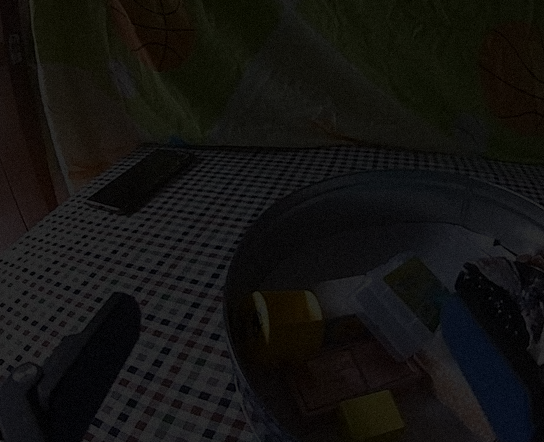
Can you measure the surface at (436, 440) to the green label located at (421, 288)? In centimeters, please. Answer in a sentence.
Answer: They're about 9.5cm apart.
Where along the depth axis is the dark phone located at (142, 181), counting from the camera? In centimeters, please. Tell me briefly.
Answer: 44.6cm from the camera.
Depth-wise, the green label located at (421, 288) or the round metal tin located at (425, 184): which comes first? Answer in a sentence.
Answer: The green label is closer.
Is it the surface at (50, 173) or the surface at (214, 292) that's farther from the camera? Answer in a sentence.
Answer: The surface at (50, 173) is more distant.
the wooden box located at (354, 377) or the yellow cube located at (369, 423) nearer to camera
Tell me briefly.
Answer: The yellow cube, I think.
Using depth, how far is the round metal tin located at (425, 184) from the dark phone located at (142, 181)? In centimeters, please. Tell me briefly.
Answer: 33.5cm or so.
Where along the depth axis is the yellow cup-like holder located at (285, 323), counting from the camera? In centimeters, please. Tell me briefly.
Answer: 18.3cm.
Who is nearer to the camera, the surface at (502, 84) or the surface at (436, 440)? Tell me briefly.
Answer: Looks like the surface at (436, 440).
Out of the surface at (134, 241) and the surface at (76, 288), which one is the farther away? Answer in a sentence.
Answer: The surface at (134, 241) lies farther out.
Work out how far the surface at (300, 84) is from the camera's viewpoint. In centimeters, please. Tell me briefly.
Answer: About 45.8cm from the camera.
